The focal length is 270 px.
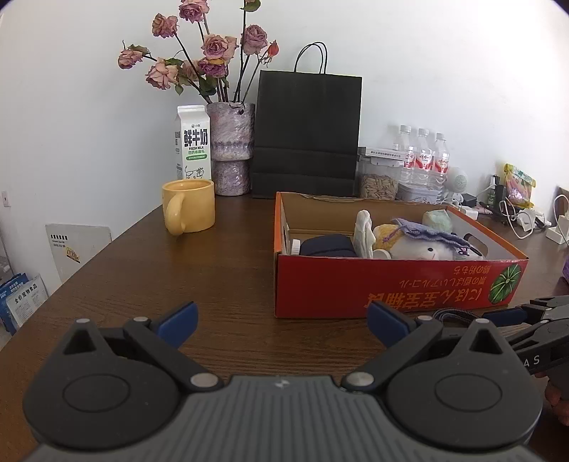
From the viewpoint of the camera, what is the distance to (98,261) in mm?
322

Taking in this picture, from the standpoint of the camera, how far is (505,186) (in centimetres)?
65.1

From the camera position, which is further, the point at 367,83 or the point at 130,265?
the point at 367,83

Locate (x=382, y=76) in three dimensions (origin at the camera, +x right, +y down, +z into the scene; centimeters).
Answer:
(28.1, -45.8, 61.5)

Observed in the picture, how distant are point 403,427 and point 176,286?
0.949ft

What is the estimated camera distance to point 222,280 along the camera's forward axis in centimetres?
30.7

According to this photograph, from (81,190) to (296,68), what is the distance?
0.840 m

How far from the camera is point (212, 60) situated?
446mm

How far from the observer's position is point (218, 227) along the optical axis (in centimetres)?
45.9

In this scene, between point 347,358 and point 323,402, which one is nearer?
point 323,402

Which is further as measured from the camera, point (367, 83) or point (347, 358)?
point (367, 83)

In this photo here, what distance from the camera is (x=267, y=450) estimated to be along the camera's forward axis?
3.7 centimetres

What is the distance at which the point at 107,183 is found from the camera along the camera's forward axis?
75.4 centimetres

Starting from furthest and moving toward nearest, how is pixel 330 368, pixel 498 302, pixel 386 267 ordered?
1. pixel 498 302
2. pixel 386 267
3. pixel 330 368

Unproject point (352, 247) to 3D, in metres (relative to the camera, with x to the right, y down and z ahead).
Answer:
(0.086, 0.012, 0.319)

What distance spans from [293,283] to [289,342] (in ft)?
0.174

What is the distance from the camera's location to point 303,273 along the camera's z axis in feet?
0.733

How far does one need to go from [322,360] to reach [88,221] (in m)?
0.995

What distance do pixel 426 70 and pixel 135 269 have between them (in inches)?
34.49

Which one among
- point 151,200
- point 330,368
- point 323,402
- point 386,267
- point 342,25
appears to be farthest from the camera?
point 151,200

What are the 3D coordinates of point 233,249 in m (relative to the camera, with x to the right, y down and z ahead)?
(-0.072, 0.018, 0.385)

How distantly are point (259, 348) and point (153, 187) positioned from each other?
716mm

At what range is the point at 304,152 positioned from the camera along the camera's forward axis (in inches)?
24.07
